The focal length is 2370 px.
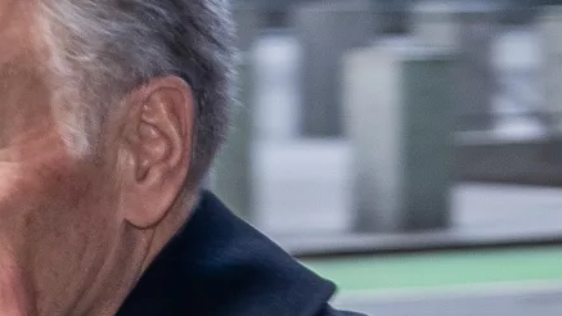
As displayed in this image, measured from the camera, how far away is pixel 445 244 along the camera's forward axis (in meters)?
16.7

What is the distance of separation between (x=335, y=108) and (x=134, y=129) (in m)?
22.4

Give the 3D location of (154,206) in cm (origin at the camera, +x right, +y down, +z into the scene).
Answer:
(-12, 5, 227)

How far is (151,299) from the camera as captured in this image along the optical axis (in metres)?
2.20

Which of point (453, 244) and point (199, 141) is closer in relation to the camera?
point (199, 141)

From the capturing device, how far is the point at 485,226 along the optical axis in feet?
58.0

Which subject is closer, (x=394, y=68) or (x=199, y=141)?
(x=199, y=141)

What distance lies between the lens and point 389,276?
15.5m

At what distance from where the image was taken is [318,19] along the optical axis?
24.4 meters

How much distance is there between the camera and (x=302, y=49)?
24.6 metres

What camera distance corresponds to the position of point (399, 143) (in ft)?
55.9

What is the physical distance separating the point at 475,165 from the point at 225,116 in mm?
18424

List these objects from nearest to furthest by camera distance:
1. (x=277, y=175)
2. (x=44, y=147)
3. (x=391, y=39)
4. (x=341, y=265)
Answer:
1. (x=44, y=147)
2. (x=341, y=265)
3. (x=277, y=175)
4. (x=391, y=39)

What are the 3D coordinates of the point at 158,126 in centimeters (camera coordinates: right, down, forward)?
(-12, -3, 226)

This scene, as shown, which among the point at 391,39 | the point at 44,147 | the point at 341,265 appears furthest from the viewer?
the point at 391,39

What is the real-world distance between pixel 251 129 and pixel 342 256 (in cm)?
108

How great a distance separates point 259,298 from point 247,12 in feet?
71.6

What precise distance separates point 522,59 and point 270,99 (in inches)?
279

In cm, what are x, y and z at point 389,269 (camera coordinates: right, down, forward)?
(72, 74, 1588)

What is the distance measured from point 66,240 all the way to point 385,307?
38.3ft

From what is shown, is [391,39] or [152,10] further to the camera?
[391,39]

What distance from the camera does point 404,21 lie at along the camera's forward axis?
76.2ft

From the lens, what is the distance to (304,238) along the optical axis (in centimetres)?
1663
